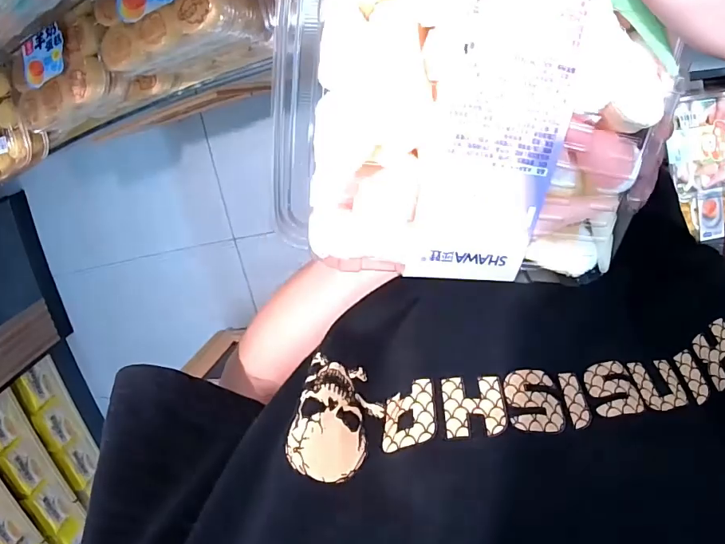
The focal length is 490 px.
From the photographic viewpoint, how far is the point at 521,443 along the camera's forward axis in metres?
0.197

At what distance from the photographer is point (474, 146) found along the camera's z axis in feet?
0.678

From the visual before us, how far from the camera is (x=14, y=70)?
628 mm

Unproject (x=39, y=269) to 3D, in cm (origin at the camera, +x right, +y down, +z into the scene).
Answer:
(-129.1, -2.6, 164.8)

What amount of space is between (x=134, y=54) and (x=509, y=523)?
676 millimetres

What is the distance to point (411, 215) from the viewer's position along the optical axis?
23.5 cm

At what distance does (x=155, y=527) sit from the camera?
202 millimetres

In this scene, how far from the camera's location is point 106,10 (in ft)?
1.792

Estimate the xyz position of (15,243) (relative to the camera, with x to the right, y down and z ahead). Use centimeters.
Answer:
(-132.9, -12.8, 152.5)

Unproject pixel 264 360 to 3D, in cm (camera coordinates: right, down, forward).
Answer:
(-6.7, 6.0, 32.6)

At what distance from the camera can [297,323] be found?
32.0 centimetres

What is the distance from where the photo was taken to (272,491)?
7.78 inches

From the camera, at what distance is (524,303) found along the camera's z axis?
0.857 feet

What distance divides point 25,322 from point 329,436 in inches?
74.10
